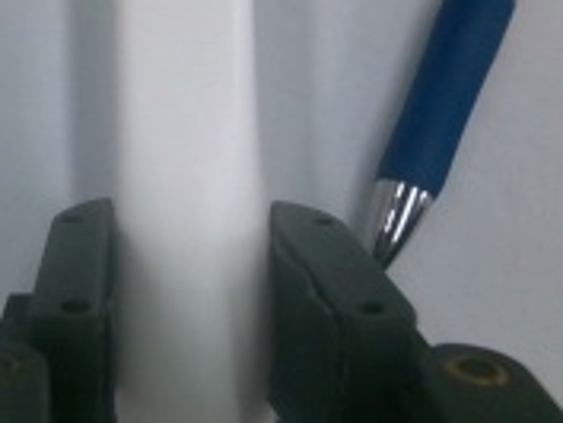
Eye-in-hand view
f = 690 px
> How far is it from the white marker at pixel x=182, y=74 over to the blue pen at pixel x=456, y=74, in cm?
That's roughly 5.8 cm.
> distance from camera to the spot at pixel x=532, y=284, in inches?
Around 5.6 in.
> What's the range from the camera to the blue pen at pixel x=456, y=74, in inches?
Close to 5.1 in.
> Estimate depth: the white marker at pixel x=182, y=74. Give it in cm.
It's roughly 8.9 cm from the lens.
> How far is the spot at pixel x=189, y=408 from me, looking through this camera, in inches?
That's 3.5 in.
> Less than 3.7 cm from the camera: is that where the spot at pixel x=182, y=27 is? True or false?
false
